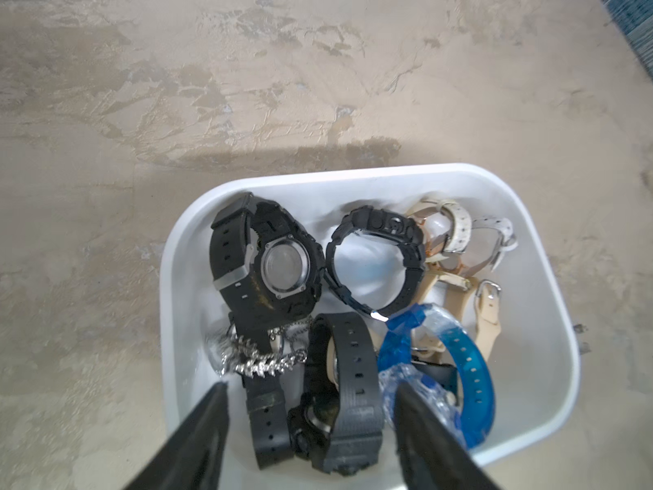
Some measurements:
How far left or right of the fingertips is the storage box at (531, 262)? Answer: 16.0 cm right
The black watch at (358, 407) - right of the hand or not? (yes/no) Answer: yes
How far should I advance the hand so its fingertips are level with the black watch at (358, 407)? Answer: 2.0 cm
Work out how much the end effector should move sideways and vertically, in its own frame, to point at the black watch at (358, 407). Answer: 2.2 cm right, 3.9 cm down
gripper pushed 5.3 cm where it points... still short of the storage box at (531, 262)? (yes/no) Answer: yes
